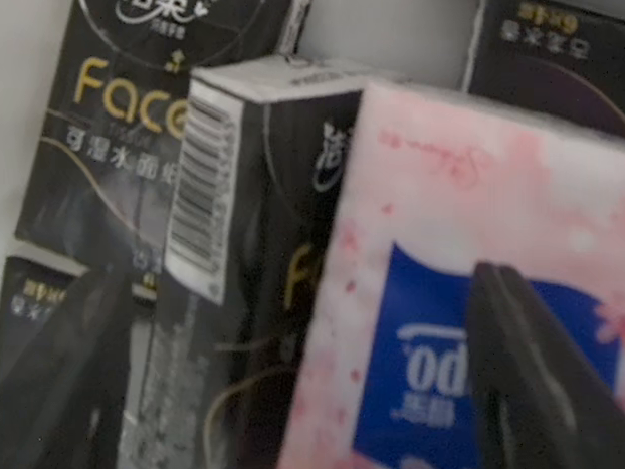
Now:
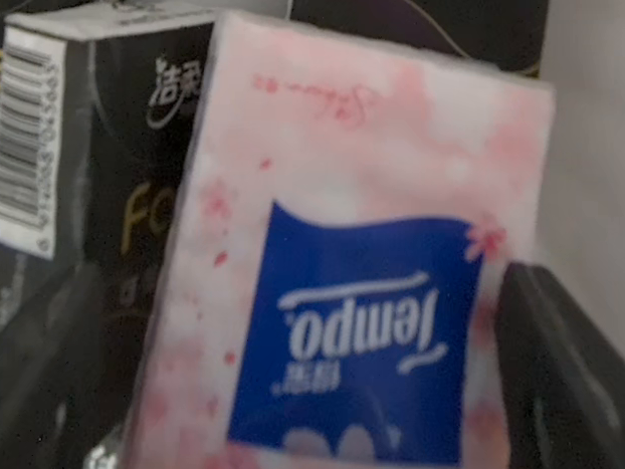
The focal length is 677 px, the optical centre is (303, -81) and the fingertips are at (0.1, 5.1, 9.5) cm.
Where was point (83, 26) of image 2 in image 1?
[260, 87]
